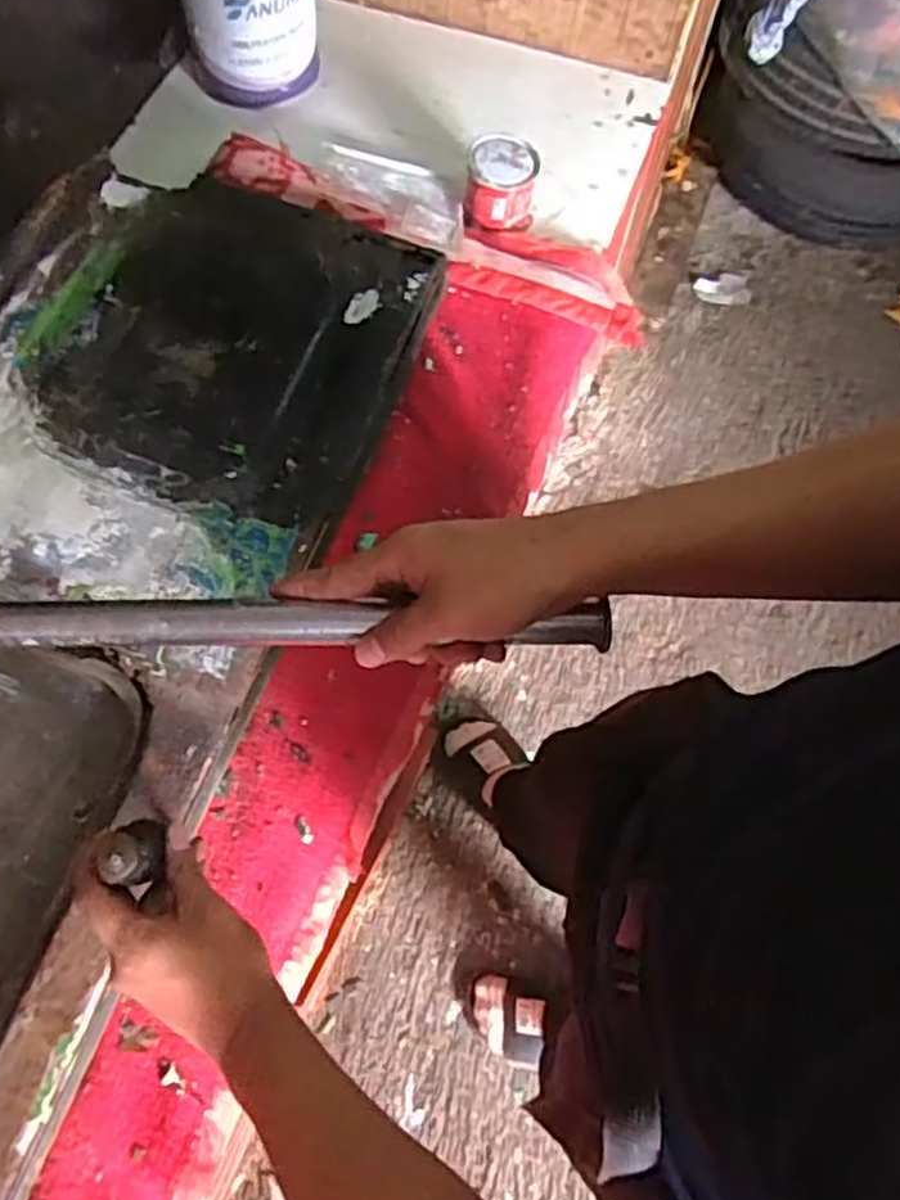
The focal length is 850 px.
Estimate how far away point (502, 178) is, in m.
0.850
